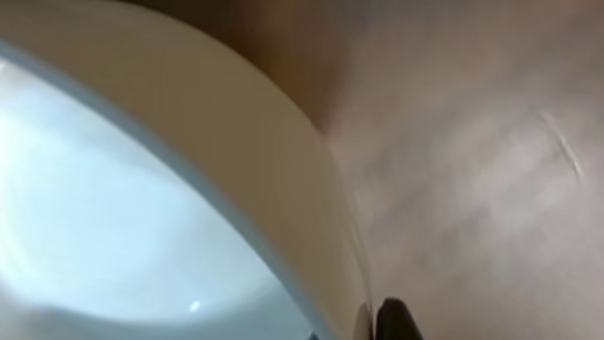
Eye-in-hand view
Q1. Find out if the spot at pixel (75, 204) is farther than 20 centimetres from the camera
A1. no

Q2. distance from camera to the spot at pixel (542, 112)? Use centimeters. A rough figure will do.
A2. Looking through the camera, the spot at pixel (542, 112) is about 15 centimetres away.

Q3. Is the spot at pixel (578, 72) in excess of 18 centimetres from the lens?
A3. no

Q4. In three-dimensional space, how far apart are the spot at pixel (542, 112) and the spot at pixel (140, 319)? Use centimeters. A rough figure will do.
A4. In the real scene, the spot at pixel (542, 112) and the spot at pixel (140, 319) are separated by 12 centimetres, point to point.

